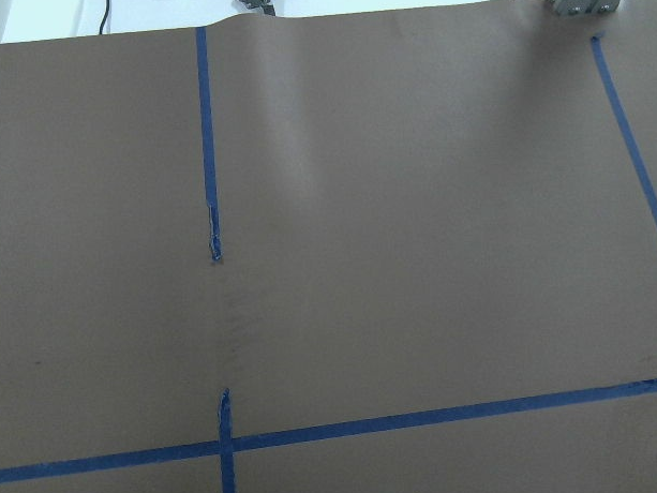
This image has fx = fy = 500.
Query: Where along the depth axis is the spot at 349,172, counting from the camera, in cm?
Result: 46.0 cm.
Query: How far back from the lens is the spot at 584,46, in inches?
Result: 20.3 in.
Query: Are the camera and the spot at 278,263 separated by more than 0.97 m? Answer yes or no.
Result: No.
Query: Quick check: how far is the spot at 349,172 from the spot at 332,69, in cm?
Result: 11.6 cm.
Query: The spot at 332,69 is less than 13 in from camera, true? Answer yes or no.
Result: No.
